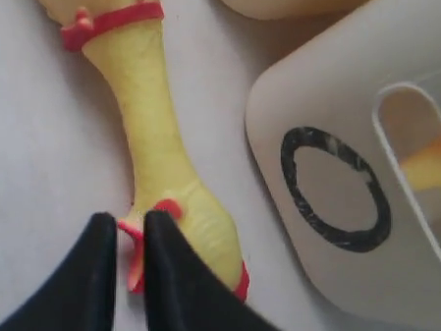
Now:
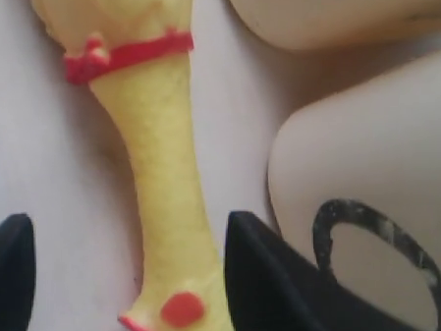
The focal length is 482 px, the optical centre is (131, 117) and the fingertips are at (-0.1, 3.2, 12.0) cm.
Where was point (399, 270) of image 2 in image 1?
[343, 176]
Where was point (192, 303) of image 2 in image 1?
[172, 208]
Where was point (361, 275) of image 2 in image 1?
[318, 187]
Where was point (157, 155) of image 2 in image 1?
[137, 97]
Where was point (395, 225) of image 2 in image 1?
[336, 139]
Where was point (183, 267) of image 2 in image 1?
[163, 180]
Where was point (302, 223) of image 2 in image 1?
[273, 155]
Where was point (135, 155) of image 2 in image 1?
[120, 99]
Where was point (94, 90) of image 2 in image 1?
[85, 53]
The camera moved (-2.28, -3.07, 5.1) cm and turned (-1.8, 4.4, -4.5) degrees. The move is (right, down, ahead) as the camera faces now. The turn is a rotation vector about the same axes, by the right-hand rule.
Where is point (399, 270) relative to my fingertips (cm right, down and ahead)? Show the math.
Same point in image 1: (343, 176)
Lens distortion: small
With the camera's turn undone = (343, 176) rotated by (1.8, -4.4, 4.5) degrees = (295, 174)
Parallax in x = 295 - 399 = -104 px
Pixels from centre = 295 - 131 = 164 px
Depth = (focal length * move right - pixels from centre * move ahead) / parallax = (482 * (-2.28) - 164 * 5.1) / (-104) = (-1098.96 - 836.4) / (-104) = -1935.36 / (-104) = 18.6 cm
Right of the camera: about 10.2 cm
Down from the camera: about 5.8 cm
Offset = (right, down, depth) - fingertips = (10.2, 5.8, 18.6) - (-0.1, 3.2, 12.0) = (10.3, 2.6, 6.6) cm
Would the fingertips close on that exact spot? no
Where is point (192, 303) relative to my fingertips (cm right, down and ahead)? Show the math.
Same point in image 1: (172, 208)
Lens distortion: small
With the camera's turn undone = (172, 208) rotated by (1.8, -4.4, 4.5) degrees = (128, 194)
Parallax in y = 194 - 303 = -109 px
Pixels from centre = 194 - 117 = 77 px
Depth = (focal length * move down - pixels from centre * move ahead) / parallax = (482 * (-3.07) - 77 * 5.1) / (-109) = (-1479.74 - 392.7) / (-109) = -1872.44 / (-109) = 17.2 cm
Right of the camera = (x - centre x) * depth / focal length = (192 - 131) * 17.2 / 482 = 2.2 cm
Down from the camera = (y - centre y) * depth / focal length = (303 - 117) * 17.2 / 482 = 6.6 cm
Offset = (right, down, depth) - fingertips = (2.2, 6.6, 17.2) - (-0.1, 3.2, 12.0) = (2.3, 3.4, 5.2) cm
Would the fingertips close on that exact spot? no
